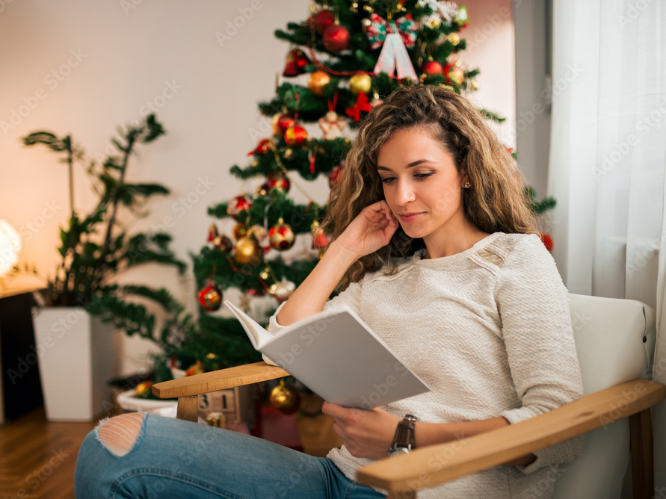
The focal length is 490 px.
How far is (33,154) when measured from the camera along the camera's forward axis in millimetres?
2778

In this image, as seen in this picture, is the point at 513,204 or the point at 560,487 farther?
the point at 513,204

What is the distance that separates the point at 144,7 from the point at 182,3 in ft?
0.69

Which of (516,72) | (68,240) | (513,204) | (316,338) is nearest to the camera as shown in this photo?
(316,338)

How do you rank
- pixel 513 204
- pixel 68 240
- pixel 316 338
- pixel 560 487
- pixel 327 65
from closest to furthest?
1. pixel 316 338
2. pixel 560 487
3. pixel 513 204
4. pixel 327 65
5. pixel 68 240

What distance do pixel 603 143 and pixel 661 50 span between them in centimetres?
26

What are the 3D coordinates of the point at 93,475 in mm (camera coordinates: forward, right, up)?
(889, -431, -408)

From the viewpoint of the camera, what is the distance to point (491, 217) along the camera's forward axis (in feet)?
3.64

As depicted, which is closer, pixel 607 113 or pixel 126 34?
pixel 607 113

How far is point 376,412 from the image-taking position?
0.93m

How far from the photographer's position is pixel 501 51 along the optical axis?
2413 millimetres

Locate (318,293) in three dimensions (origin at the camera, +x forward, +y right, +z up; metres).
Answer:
(1.19, -0.03, -0.11)

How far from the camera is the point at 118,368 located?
275 centimetres

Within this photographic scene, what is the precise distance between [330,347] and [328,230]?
739 mm

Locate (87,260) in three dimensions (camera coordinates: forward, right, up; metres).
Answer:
(2.47, -1.23, -0.05)

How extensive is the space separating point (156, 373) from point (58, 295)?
715 mm

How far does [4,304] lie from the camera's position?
7.76ft

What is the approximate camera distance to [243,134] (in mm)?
2725

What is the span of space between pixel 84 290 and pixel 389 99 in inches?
78.2

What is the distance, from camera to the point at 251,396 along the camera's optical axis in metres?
2.07

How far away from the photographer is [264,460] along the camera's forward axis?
0.98 m

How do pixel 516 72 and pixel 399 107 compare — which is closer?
pixel 399 107

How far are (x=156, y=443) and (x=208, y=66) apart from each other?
7.47ft
